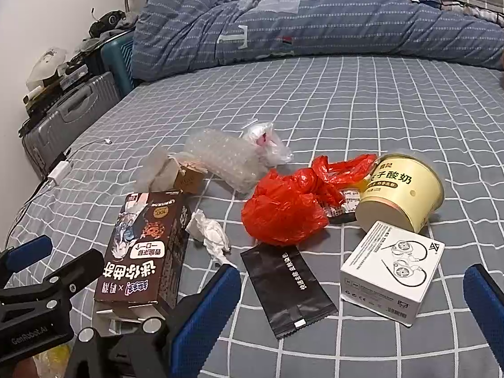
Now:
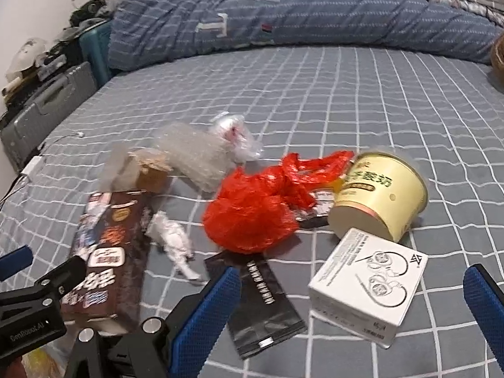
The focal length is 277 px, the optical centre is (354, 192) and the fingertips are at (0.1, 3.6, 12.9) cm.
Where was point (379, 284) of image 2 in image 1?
[402, 267]
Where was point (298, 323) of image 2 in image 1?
[329, 305]
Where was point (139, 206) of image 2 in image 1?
[177, 204]
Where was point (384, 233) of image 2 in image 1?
[406, 225]
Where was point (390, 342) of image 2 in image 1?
[412, 321]
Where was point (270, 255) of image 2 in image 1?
[302, 248]
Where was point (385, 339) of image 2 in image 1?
[408, 318]
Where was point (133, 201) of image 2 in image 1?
[172, 200]
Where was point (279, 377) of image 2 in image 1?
[311, 354]
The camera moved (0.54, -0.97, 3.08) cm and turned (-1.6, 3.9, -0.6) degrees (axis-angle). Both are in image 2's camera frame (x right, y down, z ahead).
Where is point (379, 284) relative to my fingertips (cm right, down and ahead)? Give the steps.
Same point in image 1: (402, 267)
Lens distortion: small
With the camera's turn undone = (402, 267) rotated by (1.6, -3.9, 0.6) degrees = (382, 258)
Disparity in y = 258 - 284 = -26 px
Pixels from centre = 258 - 192 = 66 px
Depth = (focal length · move down - pixels from centre · move ahead) / disparity = (277 · (-0.97) - 66 · 3.08) / (-26) = (-268.69 - 203.28) / (-26) = -471.97 / (-26) = 18.2 cm
Right of the camera ≈ 1.7 cm
Down from the camera ≈ 6.3 cm
From the fingertips = (right, down, depth) - fingertips = (1.7, 6.3, 18.2) - (0.1, 3.6, 12.9) = (1.6, 2.7, 5.3) cm
If I closed now, would that point be between the fingertips? no
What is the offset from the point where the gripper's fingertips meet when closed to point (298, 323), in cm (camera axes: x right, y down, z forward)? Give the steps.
Same point in image 1: (329, 305)
Lens distortion: too large to triangulate
Depth by eye ≈ 19.7 cm
Right of the camera ≈ -4.4 cm
Down from the camera ≈ 10.3 cm
From the fingertips = (right, down, depth) - fingertips = (-4.4, 10.3, 19.7) - (0.1, 3.6, 12.9) = (-4.5, 6.7, 6.8) cm
If I closed now, would that point be between the fingertips? no
